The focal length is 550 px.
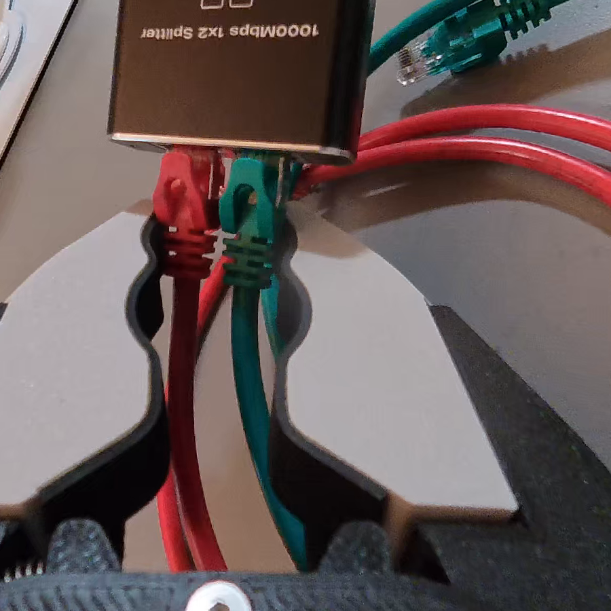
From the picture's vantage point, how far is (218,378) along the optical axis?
6.93 inches

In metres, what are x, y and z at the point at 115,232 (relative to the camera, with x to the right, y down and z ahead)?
(-0.040, -0.015, 0.106)

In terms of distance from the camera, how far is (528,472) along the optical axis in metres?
0.07

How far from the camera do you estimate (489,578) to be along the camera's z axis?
6.4cm

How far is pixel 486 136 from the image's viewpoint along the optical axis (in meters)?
0.15

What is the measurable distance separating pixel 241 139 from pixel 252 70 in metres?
0.01

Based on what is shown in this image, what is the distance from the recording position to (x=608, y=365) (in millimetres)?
125

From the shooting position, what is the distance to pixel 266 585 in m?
0.06

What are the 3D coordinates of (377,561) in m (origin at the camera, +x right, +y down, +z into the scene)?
(0.007, 0.026, 0.063)

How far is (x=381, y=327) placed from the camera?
0.09 m

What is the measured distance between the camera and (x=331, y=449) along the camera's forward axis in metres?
0.07

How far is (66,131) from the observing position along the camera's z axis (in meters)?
0.27

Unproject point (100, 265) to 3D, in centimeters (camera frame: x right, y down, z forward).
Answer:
(-3.9, -0.8, 9.8)
